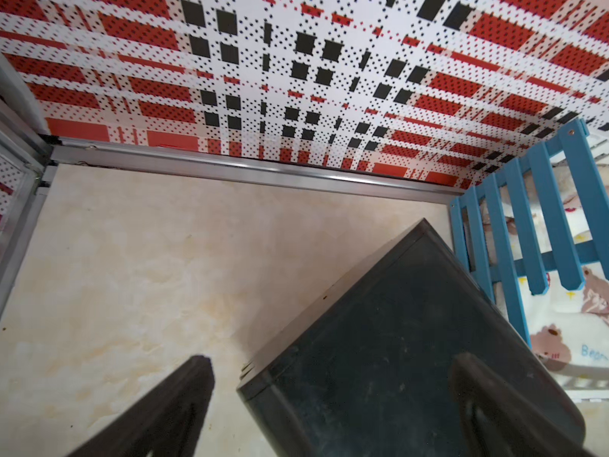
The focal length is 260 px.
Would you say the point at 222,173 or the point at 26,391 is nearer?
the point at 26,391

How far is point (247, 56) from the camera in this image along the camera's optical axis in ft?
0.97

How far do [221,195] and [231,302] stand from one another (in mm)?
141

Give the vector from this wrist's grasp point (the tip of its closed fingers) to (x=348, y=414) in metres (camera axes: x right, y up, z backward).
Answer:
(0.017, -0.052, -0.053)

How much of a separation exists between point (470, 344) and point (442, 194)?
368 mm

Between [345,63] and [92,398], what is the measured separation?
42.9cm

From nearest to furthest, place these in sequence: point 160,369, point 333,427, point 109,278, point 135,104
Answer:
point 333,427, point 160,369, point 109,278, point 135,104

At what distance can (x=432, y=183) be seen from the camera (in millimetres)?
497

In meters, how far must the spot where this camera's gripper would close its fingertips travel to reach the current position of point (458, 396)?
0.05

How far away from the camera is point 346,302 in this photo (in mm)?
169

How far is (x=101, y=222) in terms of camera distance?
1.116ft

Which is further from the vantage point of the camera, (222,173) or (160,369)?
(222,173)

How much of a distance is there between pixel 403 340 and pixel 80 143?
47.7 centimetres

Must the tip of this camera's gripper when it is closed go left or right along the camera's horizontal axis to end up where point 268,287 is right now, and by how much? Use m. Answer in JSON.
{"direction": "left", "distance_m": 0.055}

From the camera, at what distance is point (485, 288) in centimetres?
34.9

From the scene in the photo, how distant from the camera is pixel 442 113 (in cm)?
35.5

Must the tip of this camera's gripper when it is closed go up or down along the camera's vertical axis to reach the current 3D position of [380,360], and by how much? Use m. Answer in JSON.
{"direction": "down", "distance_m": 0.030}

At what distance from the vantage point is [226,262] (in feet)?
1.15

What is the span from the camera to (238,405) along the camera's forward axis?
300mm

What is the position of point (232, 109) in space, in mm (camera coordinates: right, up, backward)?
(-98, 156, -369)

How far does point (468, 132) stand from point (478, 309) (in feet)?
1.02

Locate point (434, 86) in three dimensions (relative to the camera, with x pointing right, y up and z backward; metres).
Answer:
(0.168, 0.172, -0.314)

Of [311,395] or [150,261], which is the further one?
[150,261]

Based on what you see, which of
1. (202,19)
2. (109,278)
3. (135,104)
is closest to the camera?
(202,19)

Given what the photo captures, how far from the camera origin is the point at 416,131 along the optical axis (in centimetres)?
39.0

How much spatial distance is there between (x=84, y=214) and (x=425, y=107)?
461mm

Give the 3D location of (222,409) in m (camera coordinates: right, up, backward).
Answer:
(-0.089, -0.187, -0.296)
